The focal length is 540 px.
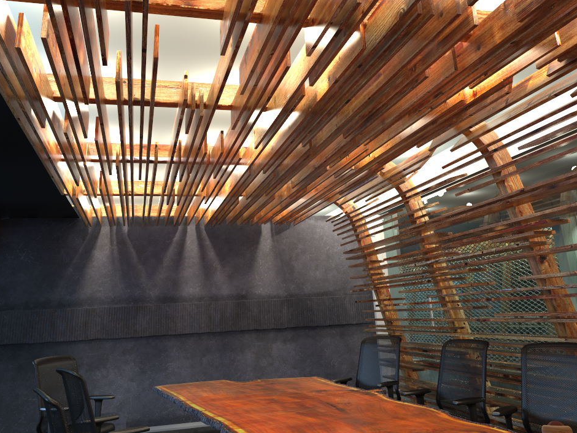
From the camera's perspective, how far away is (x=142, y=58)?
9.44 ft

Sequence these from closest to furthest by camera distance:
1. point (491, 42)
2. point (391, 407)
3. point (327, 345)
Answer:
point (491, 42) → point (391, 407) → point (327, 345)

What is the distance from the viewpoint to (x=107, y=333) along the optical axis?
824cm

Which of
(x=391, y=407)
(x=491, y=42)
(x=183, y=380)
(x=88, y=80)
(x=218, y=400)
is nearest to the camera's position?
(x=491, y=42)

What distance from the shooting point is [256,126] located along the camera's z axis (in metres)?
4.61

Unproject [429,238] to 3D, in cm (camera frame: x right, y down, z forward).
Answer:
(152, 23, 587)

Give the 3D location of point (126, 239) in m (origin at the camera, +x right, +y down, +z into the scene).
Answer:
(-2.52, 0.35, 8.53)

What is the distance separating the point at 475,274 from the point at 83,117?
5.23 m

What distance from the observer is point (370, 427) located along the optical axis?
367 centimetres

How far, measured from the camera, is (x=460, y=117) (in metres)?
4.24

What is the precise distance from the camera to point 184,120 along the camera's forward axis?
5.73 meters

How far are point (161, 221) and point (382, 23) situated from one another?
656cm

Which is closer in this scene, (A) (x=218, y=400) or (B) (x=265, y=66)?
(B) (x=265, y=66)

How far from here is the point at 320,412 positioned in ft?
14.1

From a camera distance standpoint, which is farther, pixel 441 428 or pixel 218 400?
pixel 218 400

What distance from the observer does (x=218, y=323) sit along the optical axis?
8681 millimetres

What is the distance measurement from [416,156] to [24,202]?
494 cm

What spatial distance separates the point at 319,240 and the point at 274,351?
1920 millimetres

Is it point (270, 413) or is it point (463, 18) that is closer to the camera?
point (463, 18)

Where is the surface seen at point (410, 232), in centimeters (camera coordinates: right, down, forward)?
(134, 17, 602)

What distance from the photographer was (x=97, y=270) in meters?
8.35

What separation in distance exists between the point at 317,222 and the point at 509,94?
5710mm

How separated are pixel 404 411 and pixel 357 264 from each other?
3.53 metres
